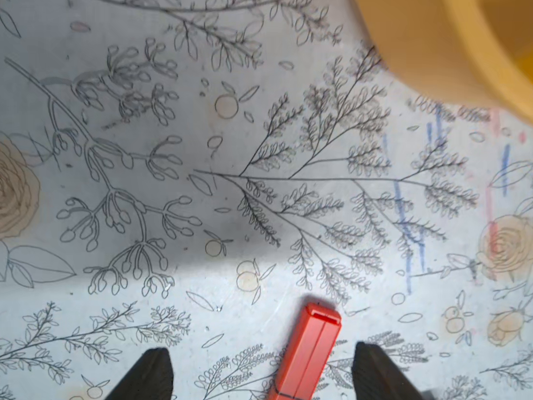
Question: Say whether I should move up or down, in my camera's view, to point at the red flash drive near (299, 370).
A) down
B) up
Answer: A

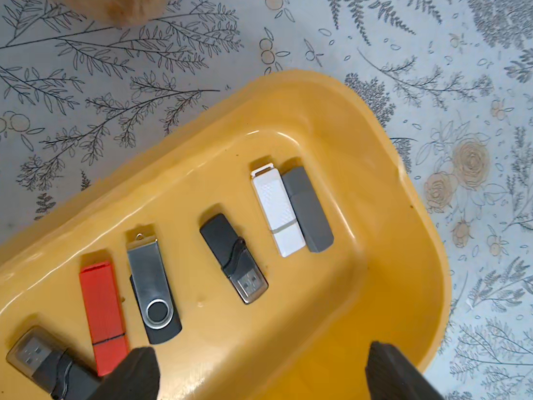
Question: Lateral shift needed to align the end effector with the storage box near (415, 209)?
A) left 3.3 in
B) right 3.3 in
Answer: B

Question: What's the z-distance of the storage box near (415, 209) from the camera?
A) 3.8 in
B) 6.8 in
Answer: B

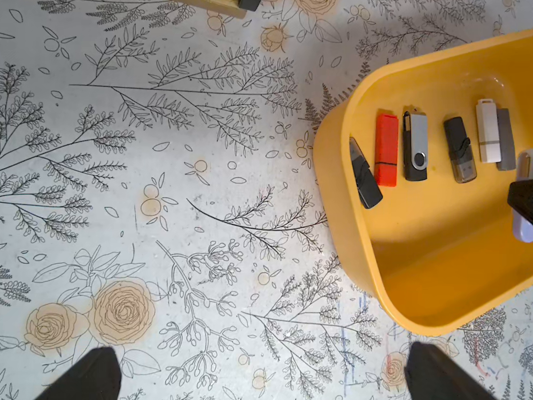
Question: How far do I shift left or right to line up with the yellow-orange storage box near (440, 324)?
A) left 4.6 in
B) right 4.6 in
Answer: B

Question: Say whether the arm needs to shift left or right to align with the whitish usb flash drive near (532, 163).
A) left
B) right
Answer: B

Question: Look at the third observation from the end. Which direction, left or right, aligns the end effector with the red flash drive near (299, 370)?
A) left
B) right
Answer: B

